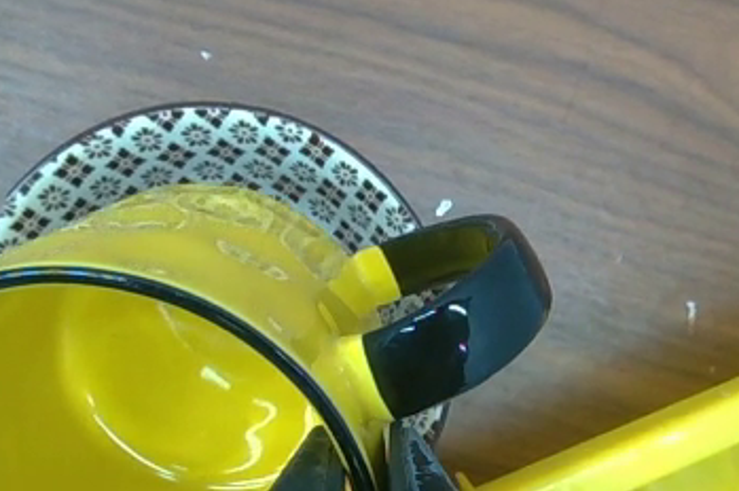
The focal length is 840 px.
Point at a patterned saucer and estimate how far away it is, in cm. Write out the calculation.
Position in the image: (219, 144)
Edges: (13, 186), (379, 174)
Apparent size = √((379 − 13)² + (186 − 174)²) = 366 px
Real size ≈ 8.3 cm
Distance from the camera = focal length × real size ÷ apparent size = 840 × 8.3 ÷ 366 = 19.0 cm
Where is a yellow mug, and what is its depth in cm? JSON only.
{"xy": [68, 413], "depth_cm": 17.8}
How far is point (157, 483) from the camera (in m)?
0.183
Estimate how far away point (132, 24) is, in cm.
24.9
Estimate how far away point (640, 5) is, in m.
0.259
